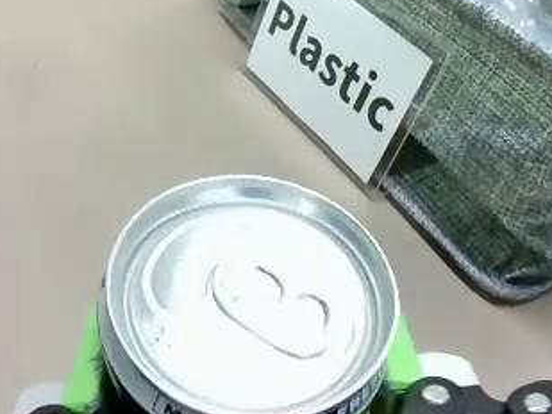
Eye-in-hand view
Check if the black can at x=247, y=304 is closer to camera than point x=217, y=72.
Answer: yes
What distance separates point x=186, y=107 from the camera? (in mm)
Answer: About 344 mm from the camera.
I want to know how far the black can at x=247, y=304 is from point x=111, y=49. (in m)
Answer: ~0.296 m
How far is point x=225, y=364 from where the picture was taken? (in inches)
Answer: Approximately 4.2 in.
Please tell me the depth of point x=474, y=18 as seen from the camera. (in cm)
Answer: Estimated at 24.9 cm.
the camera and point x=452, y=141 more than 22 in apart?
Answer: no
